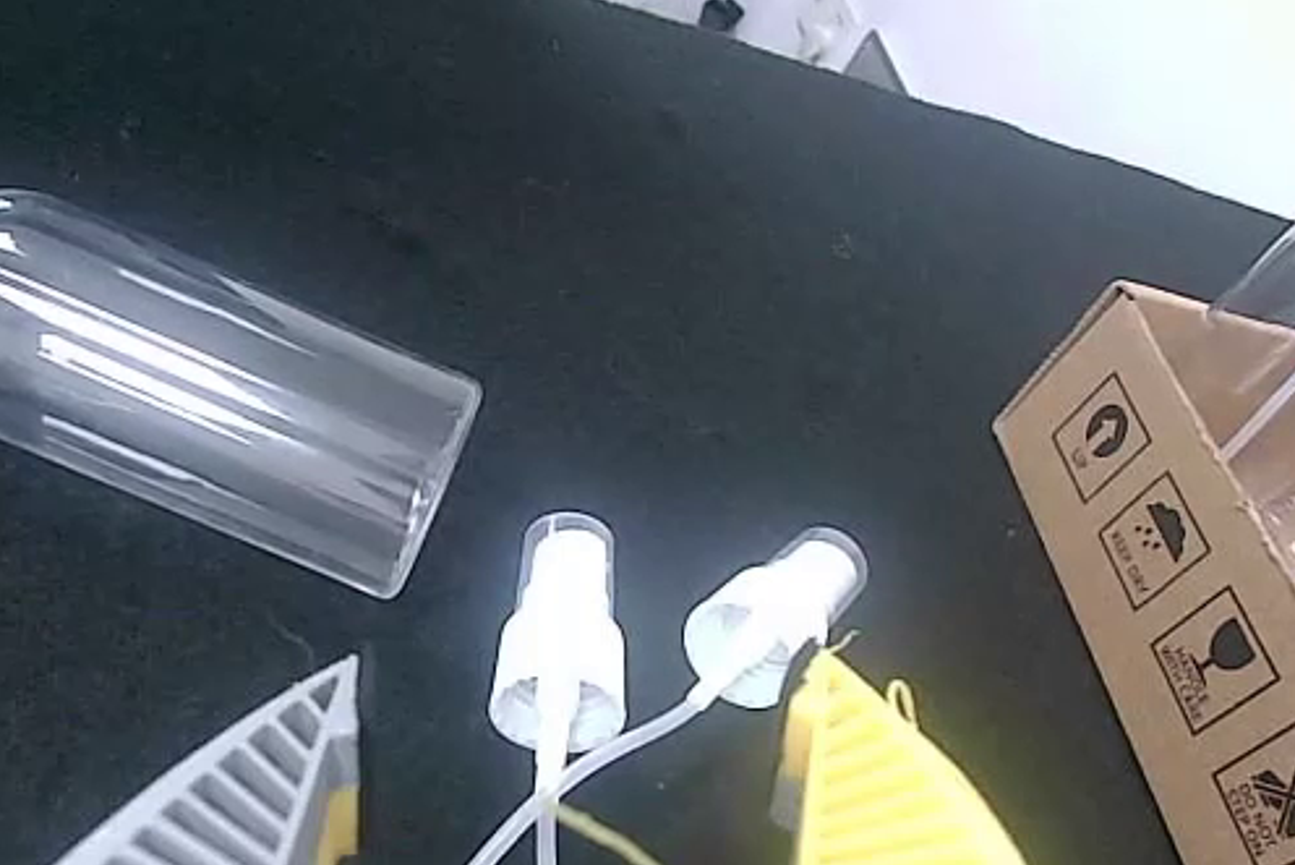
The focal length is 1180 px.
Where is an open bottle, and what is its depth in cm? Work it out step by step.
Location: (176, 395)
Edge pixels: (78, 471), (171, 249)
Span in pixels = √((171 - 78)² + (471 - 249)²) = 241 px
Real span ≈ 4.5 cm
Distance = focal length · real span / span in pixels = 1180 · 4.5 / 241 = 22.0 cm
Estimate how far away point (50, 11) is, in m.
0.31
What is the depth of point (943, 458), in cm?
31.3
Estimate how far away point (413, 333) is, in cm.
27.9
